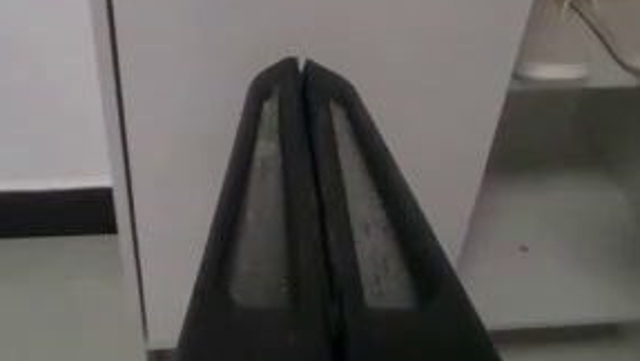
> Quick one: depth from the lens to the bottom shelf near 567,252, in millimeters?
Approx. 663mm.
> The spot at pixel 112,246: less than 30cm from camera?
No.
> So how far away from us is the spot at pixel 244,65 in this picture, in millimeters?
Approx. 374mm.
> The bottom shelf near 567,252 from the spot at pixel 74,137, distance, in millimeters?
Approx. 463mm.
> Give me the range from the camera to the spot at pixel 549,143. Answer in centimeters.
Approx. 74.5cm.
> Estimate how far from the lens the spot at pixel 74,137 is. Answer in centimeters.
Approx. 68.8cm.
